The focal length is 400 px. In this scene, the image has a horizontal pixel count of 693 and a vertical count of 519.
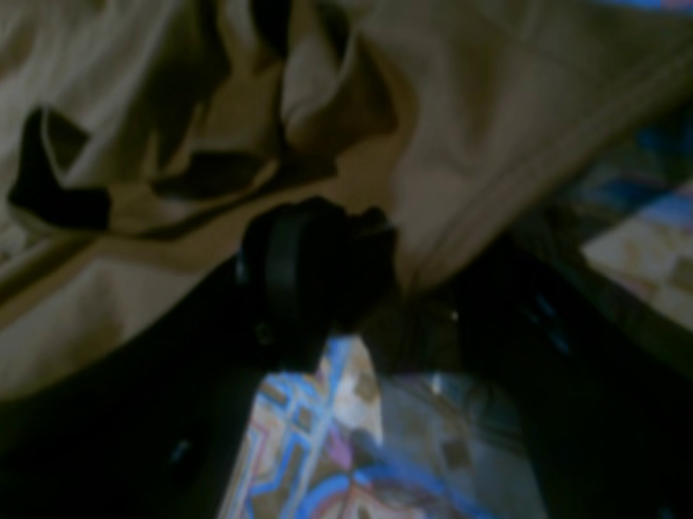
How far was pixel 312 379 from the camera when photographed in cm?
13.1

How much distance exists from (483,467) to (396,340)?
0.136 ft

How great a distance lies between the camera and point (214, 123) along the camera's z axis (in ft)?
0.40

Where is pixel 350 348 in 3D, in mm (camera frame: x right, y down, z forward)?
(2, 28, 125)

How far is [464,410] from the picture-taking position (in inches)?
4.26

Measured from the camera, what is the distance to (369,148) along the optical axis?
113mm

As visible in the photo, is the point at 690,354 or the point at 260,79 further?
the point at 260,79

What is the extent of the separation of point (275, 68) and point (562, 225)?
0.09 m

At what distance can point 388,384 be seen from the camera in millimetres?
119

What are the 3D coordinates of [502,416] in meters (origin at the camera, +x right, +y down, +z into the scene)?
(0.042, 0.043, 0.103)

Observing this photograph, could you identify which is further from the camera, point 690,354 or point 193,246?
point 193,246

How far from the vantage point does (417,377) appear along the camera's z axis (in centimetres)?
11.5

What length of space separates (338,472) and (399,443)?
2.4 centimetres

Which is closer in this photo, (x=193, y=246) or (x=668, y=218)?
(x=668, y=218)

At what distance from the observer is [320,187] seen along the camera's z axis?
12.0cm

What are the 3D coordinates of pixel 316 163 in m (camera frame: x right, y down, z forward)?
(-0.009, -0.029, 0.120)

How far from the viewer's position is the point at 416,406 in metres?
0.12

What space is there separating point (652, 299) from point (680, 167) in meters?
0.03

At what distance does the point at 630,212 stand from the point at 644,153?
0.049 feet

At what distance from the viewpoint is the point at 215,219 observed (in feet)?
0.45
